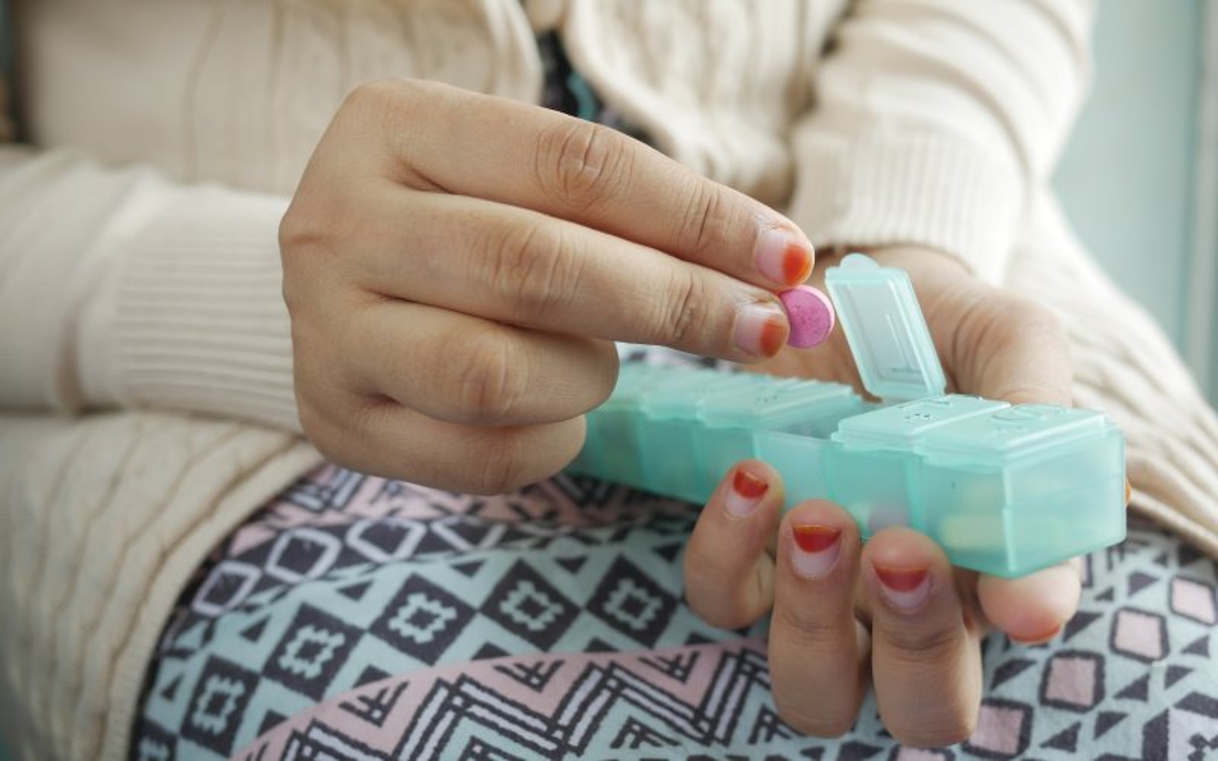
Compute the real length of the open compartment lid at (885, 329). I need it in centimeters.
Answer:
2.9 cm.
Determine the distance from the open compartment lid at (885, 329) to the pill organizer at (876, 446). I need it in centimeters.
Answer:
3.2 cm.
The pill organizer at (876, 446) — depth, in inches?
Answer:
9.6 in.
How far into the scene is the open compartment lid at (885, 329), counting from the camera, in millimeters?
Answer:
270 mm.
